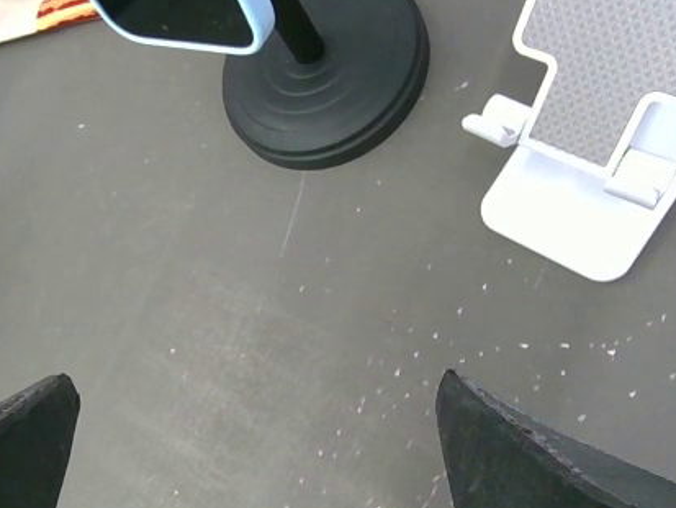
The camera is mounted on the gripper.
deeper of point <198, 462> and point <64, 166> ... Point <64, 166>.
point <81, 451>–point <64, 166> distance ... 0.18 m.
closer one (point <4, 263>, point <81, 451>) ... Point <81, 451>.
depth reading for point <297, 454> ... 0.29 m.
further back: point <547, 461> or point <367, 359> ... Point <367, 359>.
